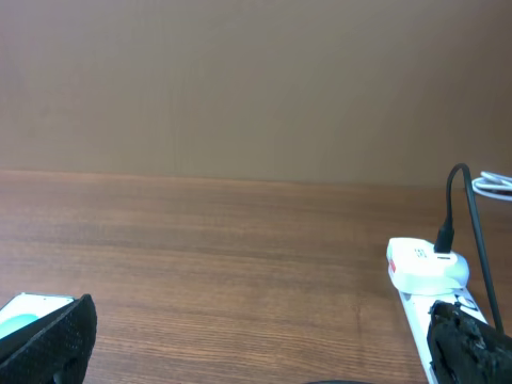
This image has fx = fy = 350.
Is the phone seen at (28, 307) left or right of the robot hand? I'd say left.
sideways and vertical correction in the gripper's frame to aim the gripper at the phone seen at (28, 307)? Shift 0.233 m left and 0.174 m down.
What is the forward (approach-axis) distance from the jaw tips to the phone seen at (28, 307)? That'd be 0.186 m.
